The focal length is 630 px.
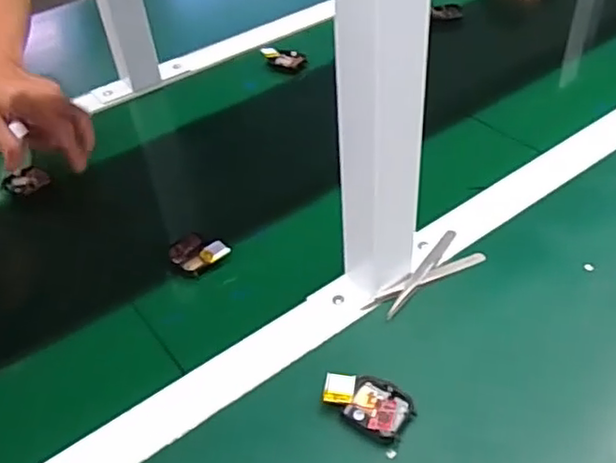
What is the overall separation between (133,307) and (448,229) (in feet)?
0.894

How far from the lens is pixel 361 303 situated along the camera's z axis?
49.0 centimetres

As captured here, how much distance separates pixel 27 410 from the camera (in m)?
0.420

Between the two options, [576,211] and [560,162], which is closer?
[576,211]

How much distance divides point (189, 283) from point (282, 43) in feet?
1.262

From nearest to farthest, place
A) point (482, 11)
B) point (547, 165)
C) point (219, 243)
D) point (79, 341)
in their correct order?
point (79, 341) < point (219, 243) < point (547, 165) < point (482, 11)

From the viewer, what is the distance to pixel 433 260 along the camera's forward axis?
518mm

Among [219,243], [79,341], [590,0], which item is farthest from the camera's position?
[590,0]

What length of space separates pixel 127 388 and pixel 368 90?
10.37 inches

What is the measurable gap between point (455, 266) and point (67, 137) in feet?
1.302

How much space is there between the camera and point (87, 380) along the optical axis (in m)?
0.438

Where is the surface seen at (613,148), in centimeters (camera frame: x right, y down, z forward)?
(29.3, -7.9, 60.2)

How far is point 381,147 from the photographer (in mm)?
400

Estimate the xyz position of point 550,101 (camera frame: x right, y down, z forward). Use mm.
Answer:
(279, -150, 726)

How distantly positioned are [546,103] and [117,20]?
0.491 meters

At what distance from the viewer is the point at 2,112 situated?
2.003 feet

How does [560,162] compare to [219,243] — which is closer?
[219,243]

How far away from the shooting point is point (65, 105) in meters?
0.629

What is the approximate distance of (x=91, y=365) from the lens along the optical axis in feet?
1.473

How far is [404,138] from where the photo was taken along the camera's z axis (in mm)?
410

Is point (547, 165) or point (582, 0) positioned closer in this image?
point (547, 165)

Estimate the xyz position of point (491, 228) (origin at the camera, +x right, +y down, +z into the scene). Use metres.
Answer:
(0.158, -0.003, 0.545)

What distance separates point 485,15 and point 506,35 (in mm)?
90
